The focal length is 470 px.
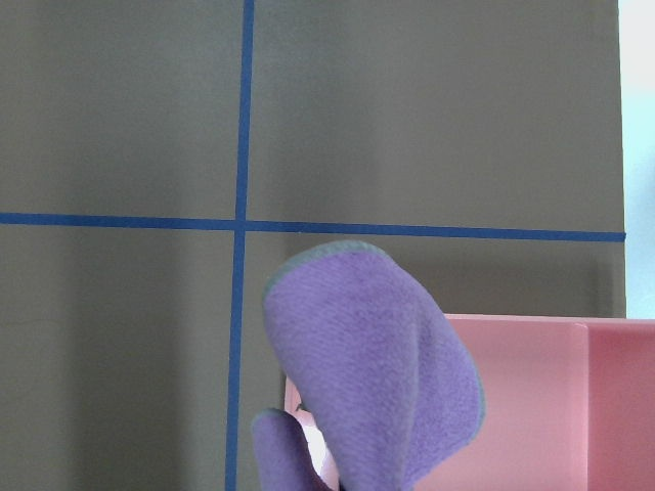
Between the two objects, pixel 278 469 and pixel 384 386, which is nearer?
pixel 384 386

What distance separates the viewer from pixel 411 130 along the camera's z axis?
479 millimetres

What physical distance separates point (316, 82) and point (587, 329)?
0.376 m

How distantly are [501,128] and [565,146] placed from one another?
0.239 ft

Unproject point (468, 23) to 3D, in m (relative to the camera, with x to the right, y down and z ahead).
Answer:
(0.146, -0.232, 0.495)

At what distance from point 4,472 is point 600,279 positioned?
595 mm

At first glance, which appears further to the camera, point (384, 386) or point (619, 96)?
point (619, 96)

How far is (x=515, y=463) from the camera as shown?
46.9cm

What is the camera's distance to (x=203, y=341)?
438mm

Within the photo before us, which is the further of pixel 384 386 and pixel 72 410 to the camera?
pixel 72 410

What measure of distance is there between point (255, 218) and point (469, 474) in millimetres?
324

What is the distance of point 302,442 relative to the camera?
0.211 meters

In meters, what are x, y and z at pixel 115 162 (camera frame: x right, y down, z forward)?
(-0.198, -0.076, 0.438)

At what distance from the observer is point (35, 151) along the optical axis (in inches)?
16.86

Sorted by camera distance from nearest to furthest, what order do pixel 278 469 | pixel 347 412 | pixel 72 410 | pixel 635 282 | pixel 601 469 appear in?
pixel 347 412 → pixel 278 469 → pixel 72 410 → pixel 601 469 → pixel 635 282

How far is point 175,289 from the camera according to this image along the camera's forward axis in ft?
1.435

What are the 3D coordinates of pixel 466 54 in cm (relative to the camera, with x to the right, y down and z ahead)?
(14.3, -19.7, 49.2)

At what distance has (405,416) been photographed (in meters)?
0.160

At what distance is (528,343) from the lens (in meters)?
0.480

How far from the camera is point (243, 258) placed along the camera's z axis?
17.64 inches

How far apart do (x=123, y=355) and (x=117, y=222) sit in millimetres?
121

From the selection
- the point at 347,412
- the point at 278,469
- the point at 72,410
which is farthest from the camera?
the point at 72,410

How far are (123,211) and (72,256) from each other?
60mm
